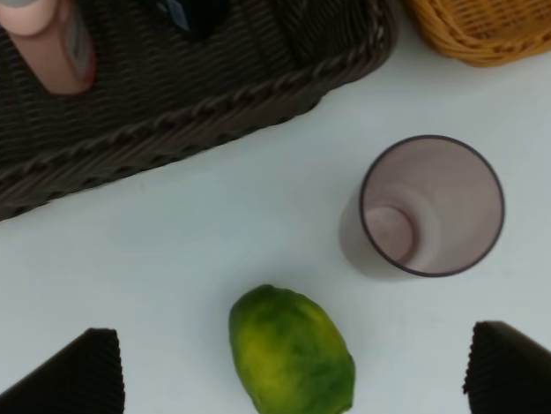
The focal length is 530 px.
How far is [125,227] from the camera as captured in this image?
300mm

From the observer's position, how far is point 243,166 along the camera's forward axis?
324 millimetres

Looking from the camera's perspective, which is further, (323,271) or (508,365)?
(323,271)

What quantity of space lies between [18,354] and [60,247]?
59 mm

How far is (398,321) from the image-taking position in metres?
0.329

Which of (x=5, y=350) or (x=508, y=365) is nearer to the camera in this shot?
(x=508, y=365)

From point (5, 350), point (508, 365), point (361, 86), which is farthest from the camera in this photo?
point (361, 86)

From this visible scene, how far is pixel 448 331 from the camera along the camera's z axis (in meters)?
0.334

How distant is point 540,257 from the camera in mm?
359

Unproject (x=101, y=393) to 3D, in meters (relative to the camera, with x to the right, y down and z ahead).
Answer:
(-0.035, 0.037, 0.108)

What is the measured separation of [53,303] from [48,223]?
44 mm

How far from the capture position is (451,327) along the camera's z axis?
0.336 meters

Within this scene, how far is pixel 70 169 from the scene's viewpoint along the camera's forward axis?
9.74 inches

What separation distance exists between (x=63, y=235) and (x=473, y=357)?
241mm

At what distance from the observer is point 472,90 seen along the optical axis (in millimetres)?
367

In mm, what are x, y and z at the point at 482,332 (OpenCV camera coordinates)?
(44, 27, 115)

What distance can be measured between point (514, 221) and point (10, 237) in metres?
0.313

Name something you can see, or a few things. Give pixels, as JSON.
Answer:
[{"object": "green fruit", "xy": [291, 365]}]
